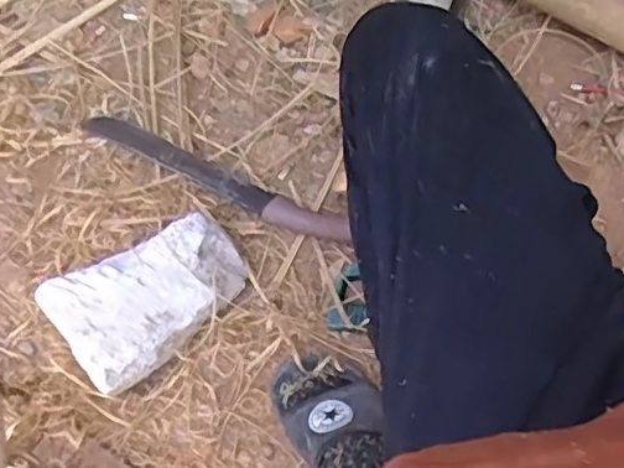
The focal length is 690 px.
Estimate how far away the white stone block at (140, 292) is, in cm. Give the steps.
Edges: (69, 347), (229, 237)
Physical size ≈ 21.1 cm
Size in pixels = √((229 − 69)² + (347 − 237)²) = 194 px
Depth = focal length × physical size / size in pixels = 690 × 21.1 / 194 = 75.0 cm
